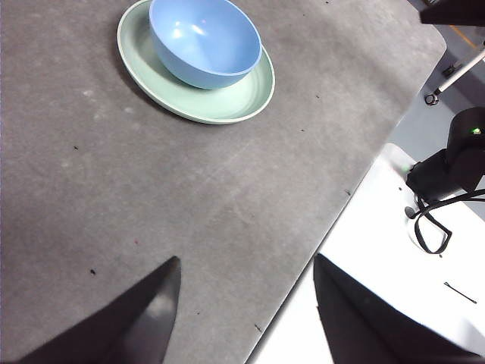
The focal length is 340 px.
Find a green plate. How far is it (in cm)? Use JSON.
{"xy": [236, 102], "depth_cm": 45.0}
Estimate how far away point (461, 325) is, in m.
0.440
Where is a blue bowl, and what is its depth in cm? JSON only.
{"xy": [206, 41], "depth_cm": 46.4}
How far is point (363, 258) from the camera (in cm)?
42.3
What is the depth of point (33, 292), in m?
0.269
